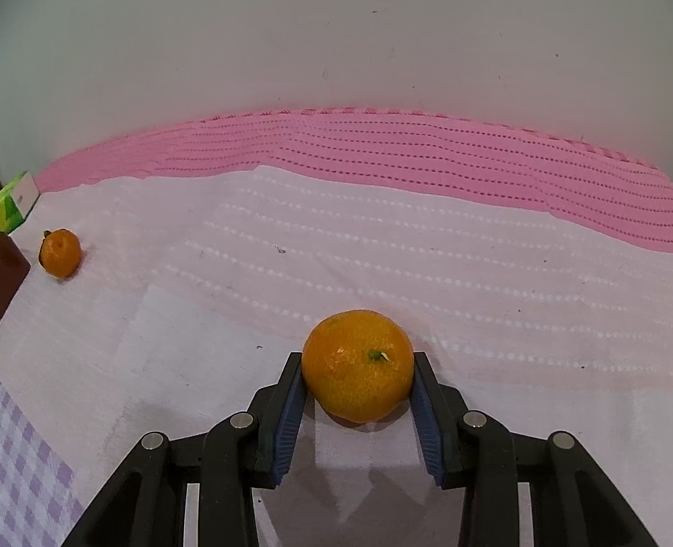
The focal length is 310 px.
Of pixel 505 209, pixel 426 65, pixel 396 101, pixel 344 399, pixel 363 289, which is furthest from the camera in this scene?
pixel 396 101

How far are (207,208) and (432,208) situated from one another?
0.157m

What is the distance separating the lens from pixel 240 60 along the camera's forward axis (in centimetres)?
29.8

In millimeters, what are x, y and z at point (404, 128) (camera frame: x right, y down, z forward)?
(64, -142, 271)

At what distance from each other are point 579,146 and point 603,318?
23.4 cm

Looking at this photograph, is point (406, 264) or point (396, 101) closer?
point (406, 264)

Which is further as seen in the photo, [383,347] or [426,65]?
[426,65]

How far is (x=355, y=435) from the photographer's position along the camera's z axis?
4.21 inches

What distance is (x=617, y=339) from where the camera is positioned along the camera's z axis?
116mm

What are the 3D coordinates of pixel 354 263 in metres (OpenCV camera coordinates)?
(0.009, -0.005, 0.165)

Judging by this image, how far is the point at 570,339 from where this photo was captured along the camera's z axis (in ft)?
0.400

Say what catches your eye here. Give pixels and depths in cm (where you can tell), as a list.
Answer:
- large orange [358,363]: 9.6 cm
- pink mat [409,153]: 24.0 cm
- loose small orange [61,252]

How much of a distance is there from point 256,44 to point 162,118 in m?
0.200

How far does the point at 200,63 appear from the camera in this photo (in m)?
0.304

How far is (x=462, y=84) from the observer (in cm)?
26.6

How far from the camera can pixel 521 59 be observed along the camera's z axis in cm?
22.0

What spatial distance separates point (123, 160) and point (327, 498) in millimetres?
429

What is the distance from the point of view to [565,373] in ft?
0.363
